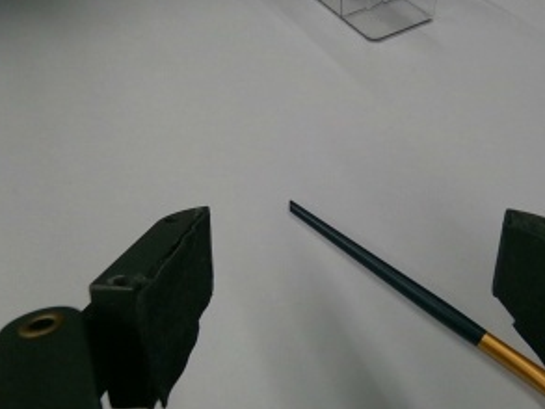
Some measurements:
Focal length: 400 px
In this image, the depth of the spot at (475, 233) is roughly 0.18 meters.
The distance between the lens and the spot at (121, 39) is 0.34 meters.
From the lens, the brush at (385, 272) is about 0.18 meters away.
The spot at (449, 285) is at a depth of 0.17 meters.
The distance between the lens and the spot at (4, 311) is 0.20 meters.
